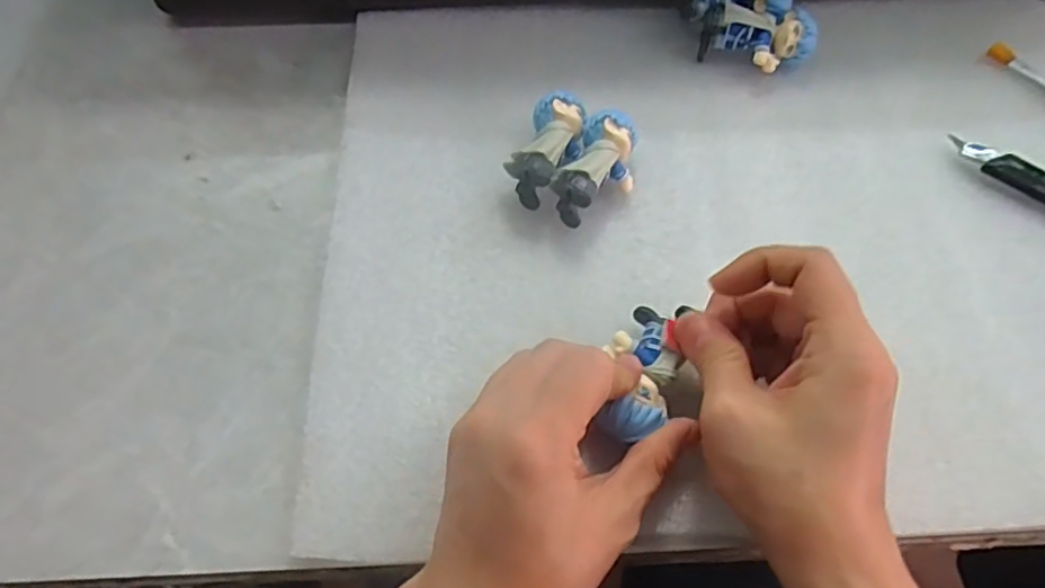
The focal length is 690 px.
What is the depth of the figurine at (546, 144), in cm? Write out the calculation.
Edges: (579, 102), (519, 202)
Actual span ~ 5.9 cm
Apparent span = sqrt((579 - 519)**2 + (202 - 102)**2) = 117 px
Distance = focal length * actual span / apparent span = 690 * 5.9 / 117 = 34.8 cm
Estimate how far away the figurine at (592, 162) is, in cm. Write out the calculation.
Edges: (631, 122), (565, 224)
Actual span ~ 6.0 cm
Apparent span = sqrt((631 - 565)**2 + (224 - 122)**2) = 121 px
Distance = focal length * actual span / apparent span = 690 * 6.0 / 121 = 34.2 cm
